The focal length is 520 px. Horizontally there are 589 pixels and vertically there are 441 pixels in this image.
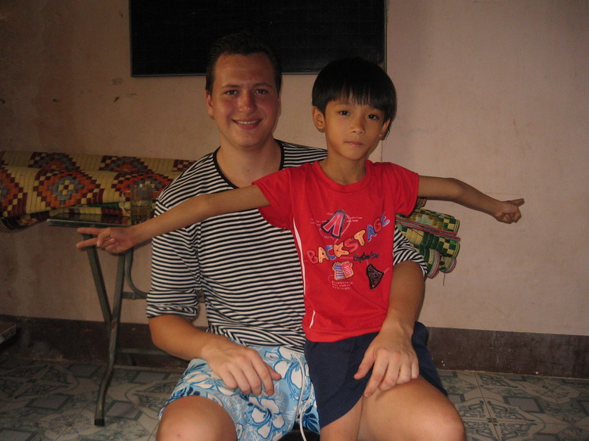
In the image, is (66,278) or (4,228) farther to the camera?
(66,278)

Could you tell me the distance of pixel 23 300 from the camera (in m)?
2.75

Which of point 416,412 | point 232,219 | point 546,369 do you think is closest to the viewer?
point 416,412

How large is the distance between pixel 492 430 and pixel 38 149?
96.6 inches

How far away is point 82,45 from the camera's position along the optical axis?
8.24ft

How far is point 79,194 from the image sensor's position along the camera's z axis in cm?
210

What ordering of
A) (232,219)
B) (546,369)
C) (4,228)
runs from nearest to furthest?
(232,219)
(4,228)
(546,369)

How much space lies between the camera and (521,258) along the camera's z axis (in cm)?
251

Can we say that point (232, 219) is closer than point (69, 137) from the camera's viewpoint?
Yes

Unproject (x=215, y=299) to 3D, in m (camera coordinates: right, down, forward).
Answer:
(-0.21, 0.21, 1.39)

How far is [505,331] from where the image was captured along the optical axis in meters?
2.57

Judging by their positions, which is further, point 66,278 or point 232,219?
point 66,278

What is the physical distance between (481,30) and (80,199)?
1.88 m

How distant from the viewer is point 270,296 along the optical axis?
52.8 inches

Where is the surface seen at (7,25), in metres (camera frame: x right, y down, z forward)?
(-1.38, -0.94, 2.52)

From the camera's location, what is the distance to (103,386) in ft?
7.39

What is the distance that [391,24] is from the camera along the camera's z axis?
2.38 meters

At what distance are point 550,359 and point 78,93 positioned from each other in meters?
2.65

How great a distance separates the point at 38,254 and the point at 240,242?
70.1 inches

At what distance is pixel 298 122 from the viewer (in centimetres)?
251

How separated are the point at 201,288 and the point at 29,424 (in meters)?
1.29

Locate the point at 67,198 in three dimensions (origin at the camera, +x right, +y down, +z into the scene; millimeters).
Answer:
(-906, -88, 2088)

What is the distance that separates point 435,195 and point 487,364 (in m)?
1.52
